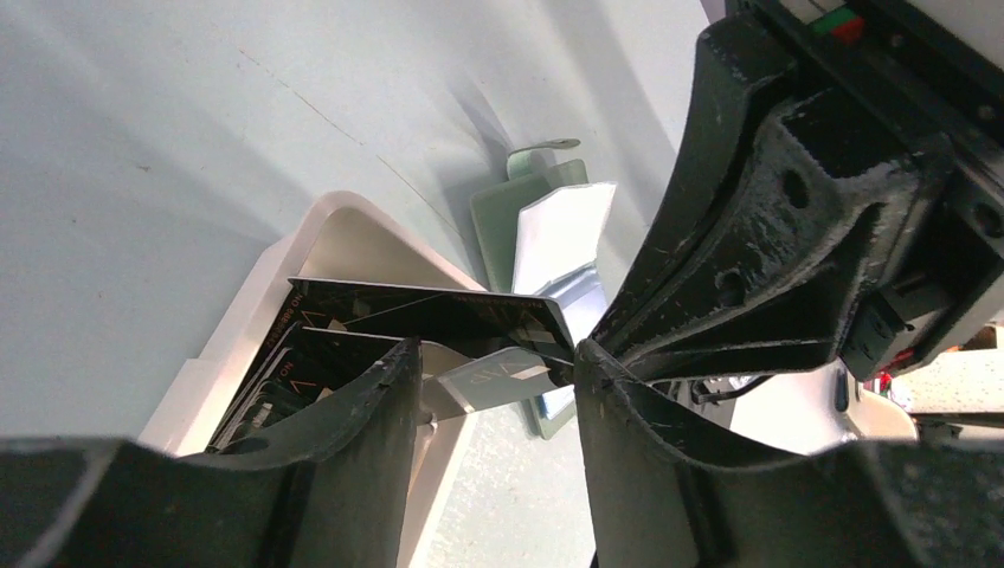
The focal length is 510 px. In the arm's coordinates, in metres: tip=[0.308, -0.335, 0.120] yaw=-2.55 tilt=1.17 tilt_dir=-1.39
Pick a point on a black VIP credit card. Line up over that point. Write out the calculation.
Black VIP credit card: pixel (478, 322)
Spot straight below the gripper: (485, 349)
Gap right in the picture: about -0.004 m
Gap up in the picture: about 0.008 m
Picture right, in the arm's axes = (cos(yaw), sin(yaw)) = (cos(-2.55), sin(-2.55)) = (-0.830, -0.558)
Picture up, in the arm's axes = (-sin(yaw), cos(yaw)) = (0.558, -0.830)
Move = gap right * picture right + gap up * picture up = -0.004 * (-0.830, -0.558) + 0.008 * (0.558, -0.830) = (0.008, -0.004) m
Target = tip + move = (0.308, -0.335) + (0.008, -0.004) = (0.316, -0.339) m
Length of the move = sqrt(0.008^2 + (-0.004)^2) = 0.009 m
Lined up before the move (within 0.02 m)? 0.009 < 0.02, so yes
